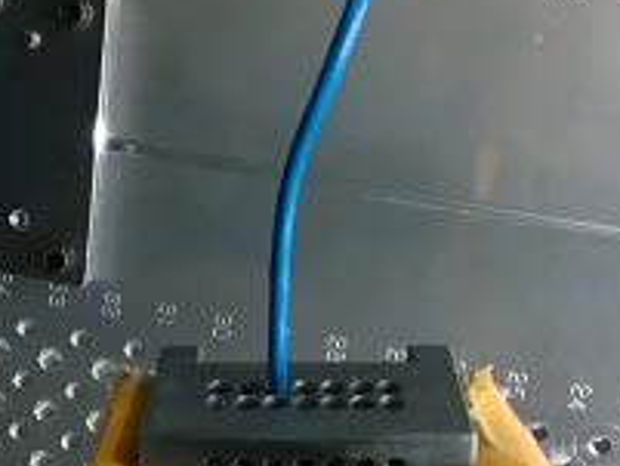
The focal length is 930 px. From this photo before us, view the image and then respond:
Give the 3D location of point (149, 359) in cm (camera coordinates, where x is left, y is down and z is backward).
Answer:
(5.6, 4.4, -32.2)

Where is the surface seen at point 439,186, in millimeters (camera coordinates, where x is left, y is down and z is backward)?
(-41, -14, -294)

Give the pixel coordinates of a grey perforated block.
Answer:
[310,418]

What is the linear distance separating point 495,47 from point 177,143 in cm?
10.5

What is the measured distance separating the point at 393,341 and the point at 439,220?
43 millimetres

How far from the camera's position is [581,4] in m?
0.277

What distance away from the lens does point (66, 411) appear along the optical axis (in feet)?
1.085

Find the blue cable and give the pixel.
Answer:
(294, 192)

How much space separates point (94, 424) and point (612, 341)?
0.182 meters

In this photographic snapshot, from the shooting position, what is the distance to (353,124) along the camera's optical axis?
29.5cm

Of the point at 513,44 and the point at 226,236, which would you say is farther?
the point at 226,236

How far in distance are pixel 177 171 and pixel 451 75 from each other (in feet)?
0.306

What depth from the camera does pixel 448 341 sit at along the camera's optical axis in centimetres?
30.4

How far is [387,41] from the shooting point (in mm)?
288

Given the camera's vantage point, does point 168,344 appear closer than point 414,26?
No

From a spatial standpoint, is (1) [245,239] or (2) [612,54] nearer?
(2) [612,54]

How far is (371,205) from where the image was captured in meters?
0.299

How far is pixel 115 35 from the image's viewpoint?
0.301m

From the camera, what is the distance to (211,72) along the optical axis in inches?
11.75
